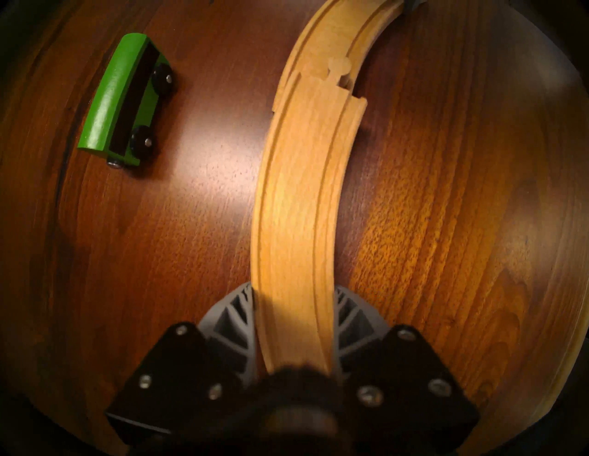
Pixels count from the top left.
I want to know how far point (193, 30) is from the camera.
0.132 meters
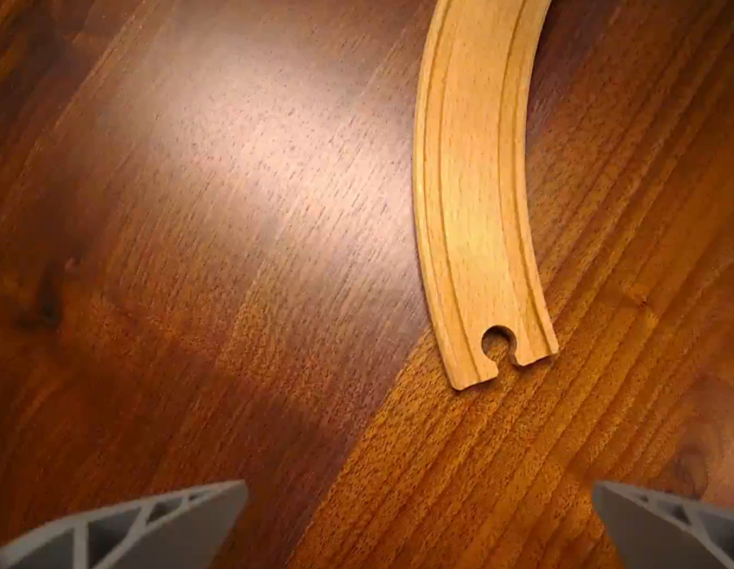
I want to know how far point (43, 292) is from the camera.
0.200 meters
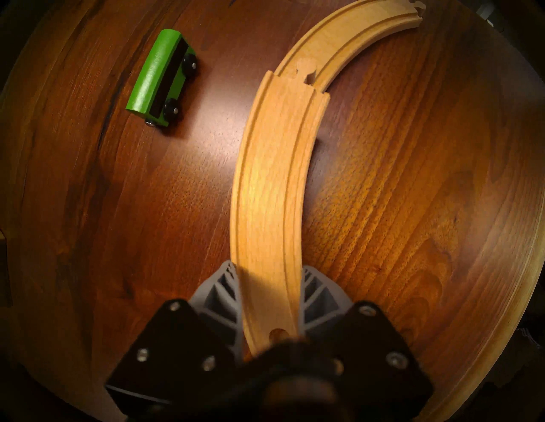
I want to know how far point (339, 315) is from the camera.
0.077 meters
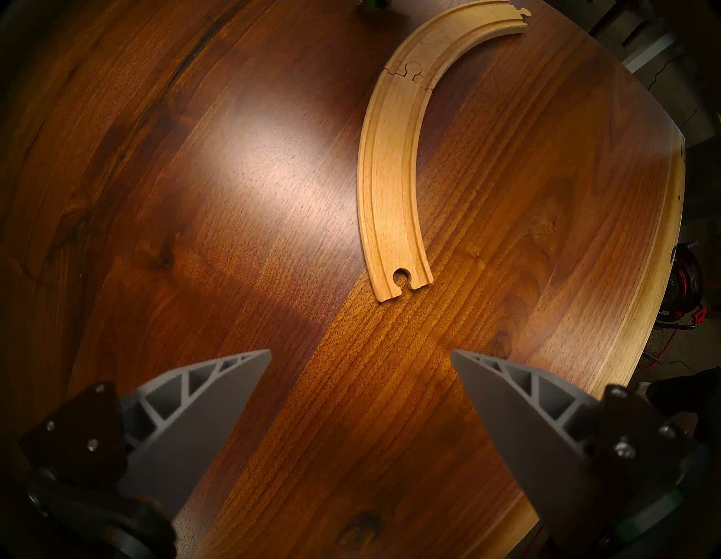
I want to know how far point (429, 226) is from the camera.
0.195 meters
